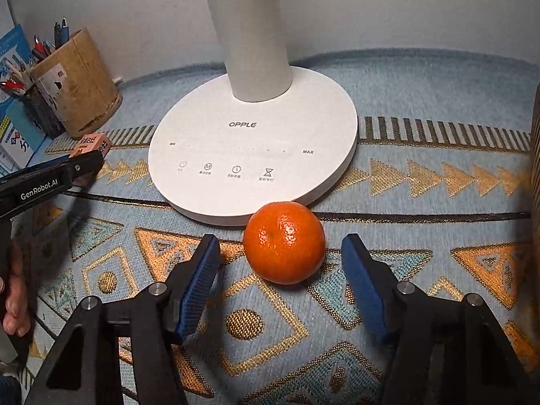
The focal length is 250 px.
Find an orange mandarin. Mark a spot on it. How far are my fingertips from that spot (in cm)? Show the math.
Where the fingertips would meet: pixel (280, 242), depth ≈ 12.9 cm
Orange mandarin: pixel (285, 242), depth ≈ 9.8 cm
Ahead = object depth − fingertip depth = 9.8 − 12.9 = -3.1 cm
Right of the fingertips ≈ 0.2 cm
Down from the fingertips ≈ -0.9 cm
Total distance = √(ahead² + right² + down²) = √((-3.1)² + 0.2² + (-0.9)²) = 3.2 cm
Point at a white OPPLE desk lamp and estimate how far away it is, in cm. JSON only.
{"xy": [254, 140], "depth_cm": 16.0}
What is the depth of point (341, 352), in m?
0.091
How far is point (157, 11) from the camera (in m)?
0.204
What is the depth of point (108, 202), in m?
0.169
